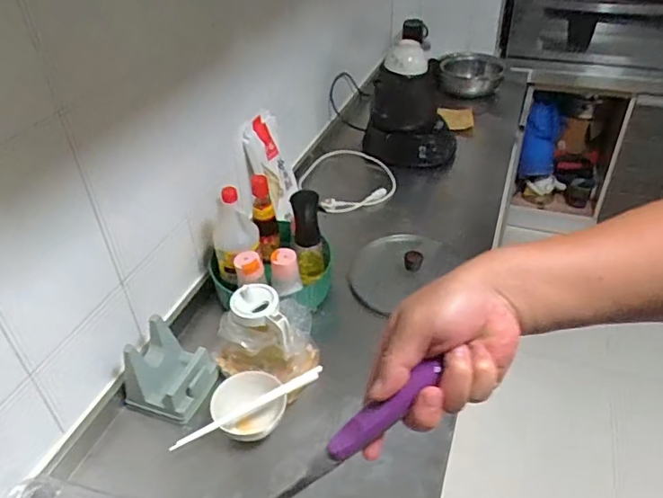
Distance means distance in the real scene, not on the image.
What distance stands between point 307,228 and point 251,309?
0.663 ft

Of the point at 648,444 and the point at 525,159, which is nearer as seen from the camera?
the point at 648,444

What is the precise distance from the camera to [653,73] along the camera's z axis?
4.890 feet

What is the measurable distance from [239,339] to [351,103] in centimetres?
84.4

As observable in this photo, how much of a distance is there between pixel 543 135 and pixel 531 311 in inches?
65.87

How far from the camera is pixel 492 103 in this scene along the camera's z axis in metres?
1.682

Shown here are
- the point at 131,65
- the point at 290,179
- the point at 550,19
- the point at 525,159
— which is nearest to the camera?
the point at 131,65

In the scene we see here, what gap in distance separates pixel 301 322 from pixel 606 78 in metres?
1.210

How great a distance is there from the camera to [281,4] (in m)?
1.220

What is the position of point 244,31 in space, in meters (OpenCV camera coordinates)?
(-0.211, -0.529, 1.309)

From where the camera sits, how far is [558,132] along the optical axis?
188.0 centimetres

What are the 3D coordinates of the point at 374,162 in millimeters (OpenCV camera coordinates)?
(115, -233, 1444)

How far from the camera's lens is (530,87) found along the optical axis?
169.4 centimetres

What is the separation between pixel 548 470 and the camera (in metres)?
1.370

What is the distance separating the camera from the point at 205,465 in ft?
2.697

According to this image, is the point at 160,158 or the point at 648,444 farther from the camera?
the point at 648,444

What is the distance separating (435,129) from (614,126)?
0.897 metres

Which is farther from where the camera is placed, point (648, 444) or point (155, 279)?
point (648, 444)

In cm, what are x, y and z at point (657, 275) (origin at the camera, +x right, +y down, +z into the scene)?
(23.7, 1.9, 39.0)

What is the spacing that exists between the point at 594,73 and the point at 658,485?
43.94 inches

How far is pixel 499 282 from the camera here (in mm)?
384

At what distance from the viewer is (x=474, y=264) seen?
0.391 m

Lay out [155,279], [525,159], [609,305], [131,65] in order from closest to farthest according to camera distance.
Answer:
[609,305], [131,65], [155,279], [525,159]
